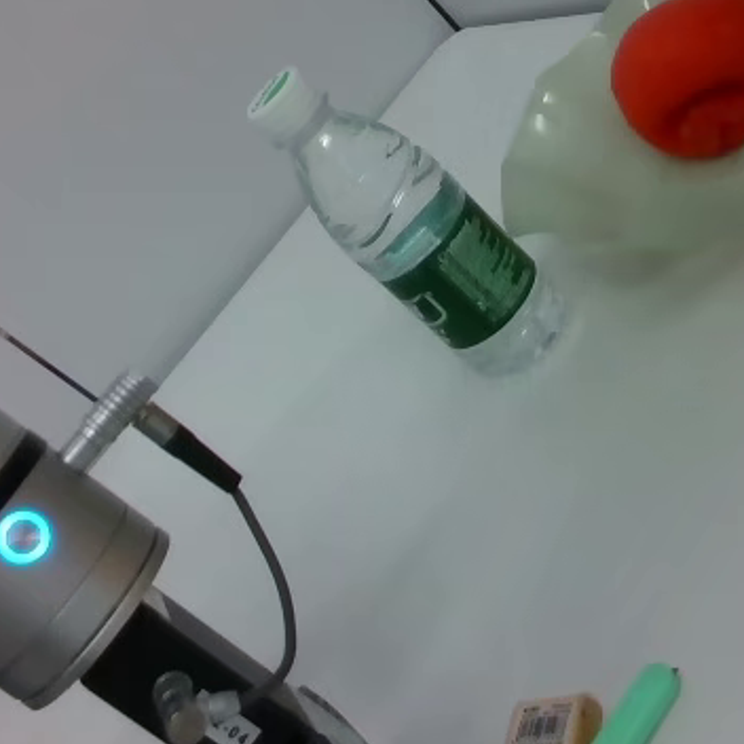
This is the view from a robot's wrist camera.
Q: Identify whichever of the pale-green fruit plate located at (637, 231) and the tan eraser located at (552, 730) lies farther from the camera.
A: The pale-green fruit plate, it's more distant.
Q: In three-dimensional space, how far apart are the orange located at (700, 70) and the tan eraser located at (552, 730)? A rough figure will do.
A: ~32 centimetres
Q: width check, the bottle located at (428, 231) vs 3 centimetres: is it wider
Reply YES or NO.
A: YES
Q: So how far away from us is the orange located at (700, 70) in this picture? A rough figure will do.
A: 60 centimetres from the camera.
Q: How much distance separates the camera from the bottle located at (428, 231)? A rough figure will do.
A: Roughly 58 centimetres.
